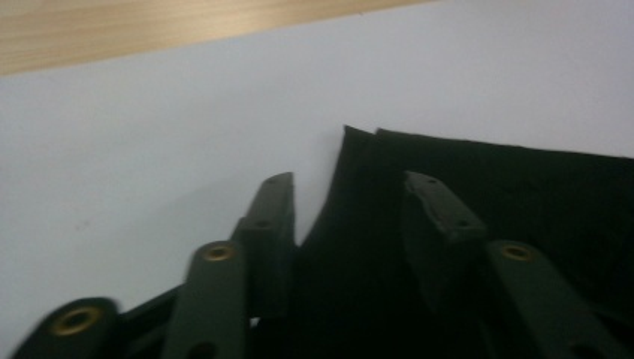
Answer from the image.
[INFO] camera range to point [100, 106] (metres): 0.149
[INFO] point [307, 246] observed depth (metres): 0.112
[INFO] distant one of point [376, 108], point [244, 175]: point [376, 108]
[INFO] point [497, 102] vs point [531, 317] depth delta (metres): 0.143
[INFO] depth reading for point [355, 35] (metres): 0.207
